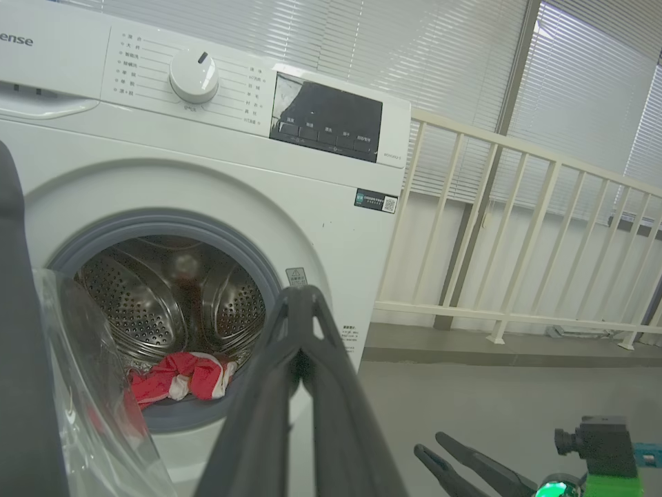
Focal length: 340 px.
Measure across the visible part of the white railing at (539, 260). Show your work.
True size ≈ 82.7 cm
Edges: (521, 323), (570, 157)
Size in pixels = √((570 - 521)² + (323 - 157)²) = 173 px
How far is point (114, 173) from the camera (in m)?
0.39
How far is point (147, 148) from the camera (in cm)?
38.6
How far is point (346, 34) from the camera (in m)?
1.29
